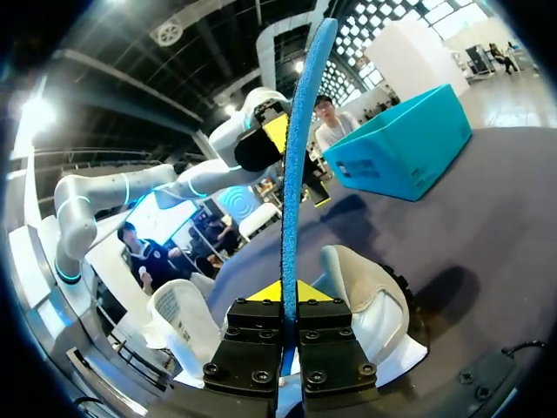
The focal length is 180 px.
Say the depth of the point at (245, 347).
5.9 cm.
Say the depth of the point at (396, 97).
469.7 cm.
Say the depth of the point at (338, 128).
146.4 cm.
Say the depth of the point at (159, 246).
158.0 cm.
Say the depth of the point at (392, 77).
377.9 cm.
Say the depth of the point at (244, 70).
435.5 cm.
